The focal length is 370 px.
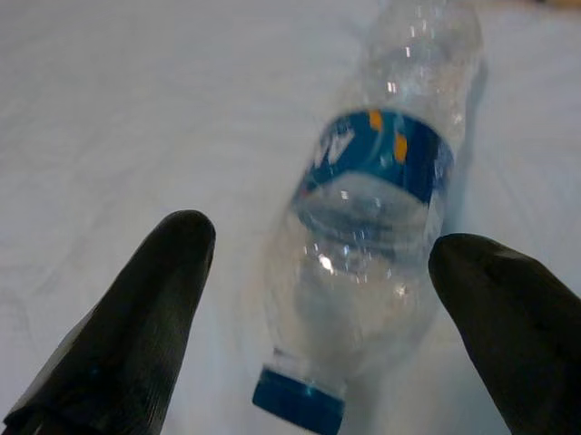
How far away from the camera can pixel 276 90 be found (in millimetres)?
254

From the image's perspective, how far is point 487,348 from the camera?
3.14 inches

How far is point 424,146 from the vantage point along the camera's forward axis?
0.164 metres

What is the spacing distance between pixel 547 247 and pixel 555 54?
109 mm

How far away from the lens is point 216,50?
311 millimetres

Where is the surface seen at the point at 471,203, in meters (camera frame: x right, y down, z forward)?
(0.077, -0.005, 0.156)

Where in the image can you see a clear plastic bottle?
[373, 227]

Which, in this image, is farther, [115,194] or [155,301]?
[115,194]

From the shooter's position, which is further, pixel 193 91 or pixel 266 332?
pixel 193 91

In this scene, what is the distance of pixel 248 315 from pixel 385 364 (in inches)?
2.46

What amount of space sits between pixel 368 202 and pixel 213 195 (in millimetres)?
107

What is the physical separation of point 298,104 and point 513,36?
123mm

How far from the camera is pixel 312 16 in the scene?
281mm

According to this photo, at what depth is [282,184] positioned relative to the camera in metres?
0.203

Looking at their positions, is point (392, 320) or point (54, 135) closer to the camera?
point (392, 320)

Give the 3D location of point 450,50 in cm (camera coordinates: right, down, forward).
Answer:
(8.8, -9.1, 20.1)

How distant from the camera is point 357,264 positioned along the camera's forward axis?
0.480 feet

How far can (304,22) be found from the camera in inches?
11.12
